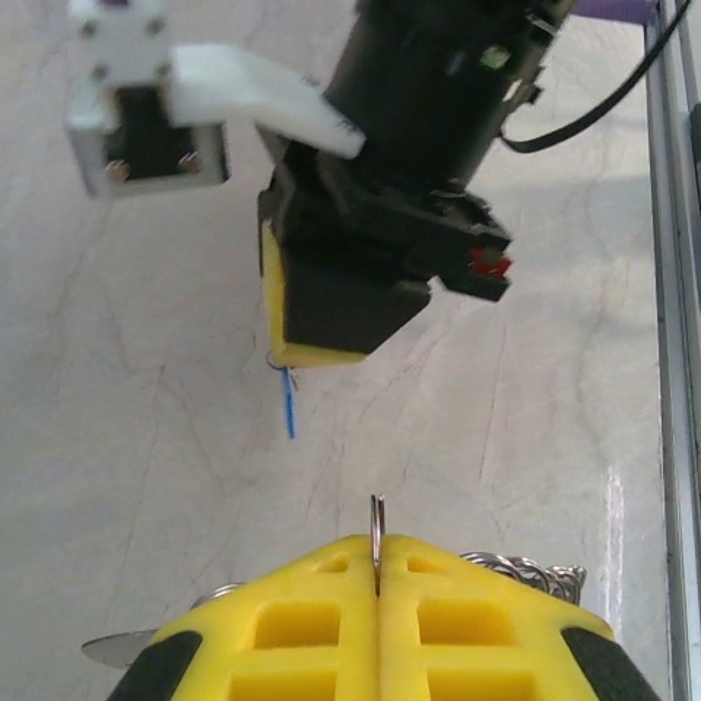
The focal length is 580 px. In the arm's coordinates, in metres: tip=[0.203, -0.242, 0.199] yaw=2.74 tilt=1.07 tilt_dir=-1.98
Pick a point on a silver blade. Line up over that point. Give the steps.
Silver blade: at (117, 650)
Spot straight below the gripper: (375, 683)
Offset right in the picture ≈ -0.112 m
Offset up in the picture ≈ 0.012 m
Picture right, in the arm's axes = (cos(yaw), sin(yaw)) = (cos(2.74), sin(2.74)) = (-0.920, 0.391)
Picture up, in the arm's axes = (-sin(yaw), cos(yaw)) = (-0.391, -0.920)
Move = offset right × picture right + offset up × picture up = -0.112 × (-0.920, 0.391) + 0.012 × (-0.391, -0.920) = (0.098, -0.055) m
Goal = tip + move = (0.203, -0.242) + (0.098, -0.055) = (0.301, -0.297) m
Distance to move = √(0.098² + (-0.055)²) = 0.112 m
Lined up before the move (within 0.02 m)? 0.112 ≥ 0.02, so no
